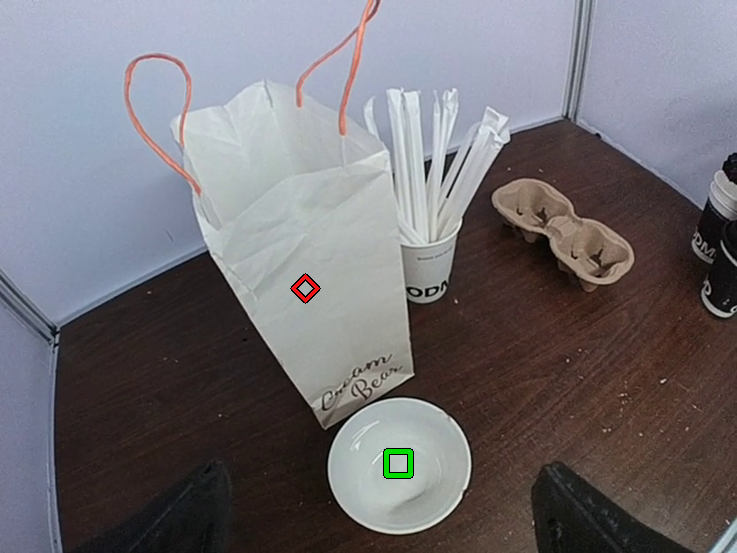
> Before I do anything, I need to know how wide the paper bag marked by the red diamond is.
~10.6 cm.
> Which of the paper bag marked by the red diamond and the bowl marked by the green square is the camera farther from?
The bowl.
